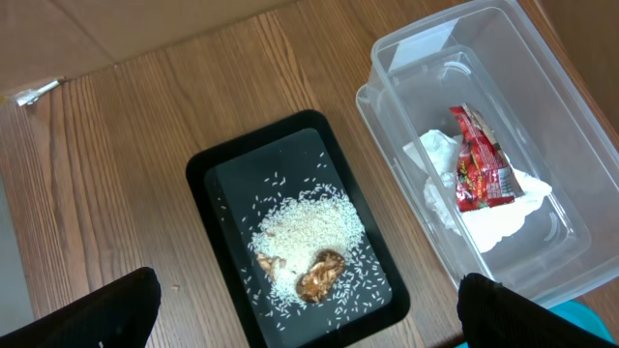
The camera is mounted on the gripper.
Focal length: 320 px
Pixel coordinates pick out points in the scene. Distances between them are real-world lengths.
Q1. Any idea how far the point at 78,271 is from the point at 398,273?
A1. I'd say 15.8in.

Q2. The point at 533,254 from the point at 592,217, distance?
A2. 3.3in or so.

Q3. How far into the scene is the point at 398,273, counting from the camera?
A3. 15.5in.

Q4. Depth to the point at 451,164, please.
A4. 15.4in from the camera.

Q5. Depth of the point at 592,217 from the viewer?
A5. I'd say 15.3in.

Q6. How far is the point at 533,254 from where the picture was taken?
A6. The depth is 15.9in.

